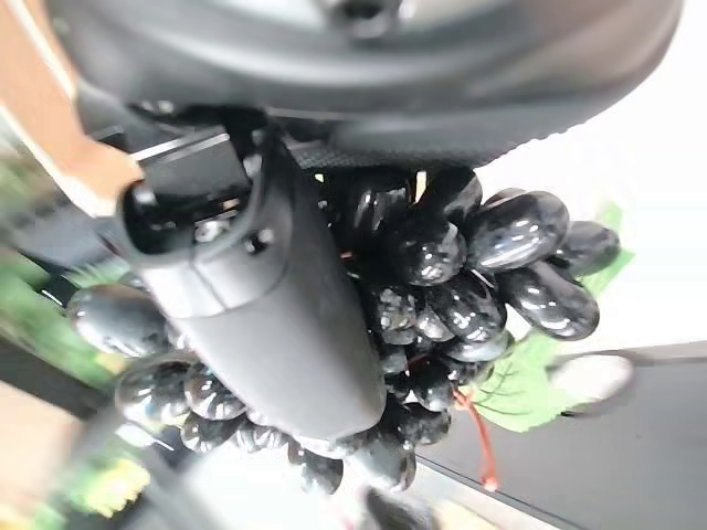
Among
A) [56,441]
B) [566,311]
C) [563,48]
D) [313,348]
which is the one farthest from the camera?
[56,441]

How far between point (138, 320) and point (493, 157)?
0.331 feet

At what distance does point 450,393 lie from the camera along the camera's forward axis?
119mm

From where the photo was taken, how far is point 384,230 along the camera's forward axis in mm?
90

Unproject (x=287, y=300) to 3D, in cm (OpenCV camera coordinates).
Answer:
(-1.2, 0.5, 6.1)

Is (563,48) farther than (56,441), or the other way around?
(56,441)

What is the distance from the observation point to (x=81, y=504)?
0.201 m

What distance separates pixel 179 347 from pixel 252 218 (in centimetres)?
5.9

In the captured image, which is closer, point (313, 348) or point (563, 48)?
point (563, 48)

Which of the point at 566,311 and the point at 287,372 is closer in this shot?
the point at 287,372

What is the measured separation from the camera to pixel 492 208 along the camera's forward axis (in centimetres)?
9.0

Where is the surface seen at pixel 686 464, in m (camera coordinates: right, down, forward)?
(0.455, 0.259, 0.437)

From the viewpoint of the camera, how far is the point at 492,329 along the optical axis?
0.096 m

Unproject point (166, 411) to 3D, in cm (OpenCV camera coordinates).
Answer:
(-6.1, 4.5, 10.7)

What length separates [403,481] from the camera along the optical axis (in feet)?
0.409

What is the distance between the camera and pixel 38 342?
0.703ft

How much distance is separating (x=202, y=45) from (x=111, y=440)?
26.9cm

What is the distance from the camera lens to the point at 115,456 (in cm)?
22.4

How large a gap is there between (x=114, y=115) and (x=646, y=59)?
85mm

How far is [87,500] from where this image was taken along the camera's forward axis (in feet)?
0.673

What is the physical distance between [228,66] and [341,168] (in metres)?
0.044

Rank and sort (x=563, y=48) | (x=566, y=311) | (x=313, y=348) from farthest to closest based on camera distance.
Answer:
(x=566, y=311) > (x=313, y=348) > (x=563, y=48)

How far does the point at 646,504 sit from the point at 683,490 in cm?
4.9
